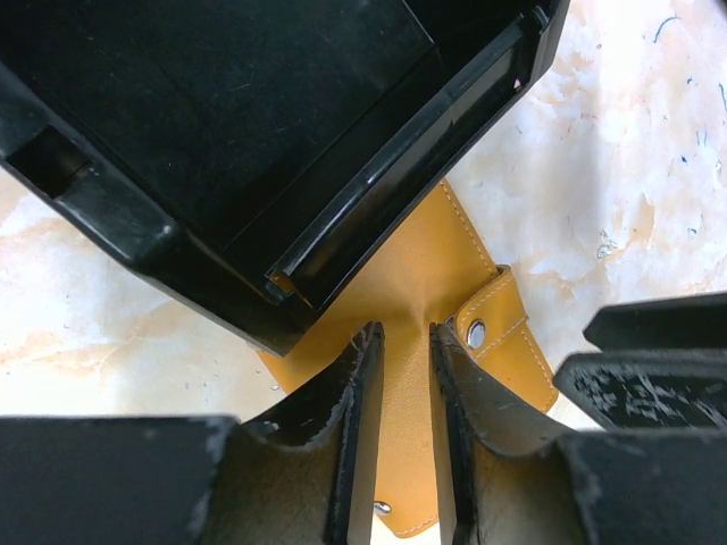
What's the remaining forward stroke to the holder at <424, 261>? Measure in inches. 0.9 in
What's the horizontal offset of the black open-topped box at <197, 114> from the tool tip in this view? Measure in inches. left by 2.3 in
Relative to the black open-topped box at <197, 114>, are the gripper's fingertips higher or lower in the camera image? lower
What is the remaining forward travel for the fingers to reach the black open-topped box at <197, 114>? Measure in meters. 0.041 m
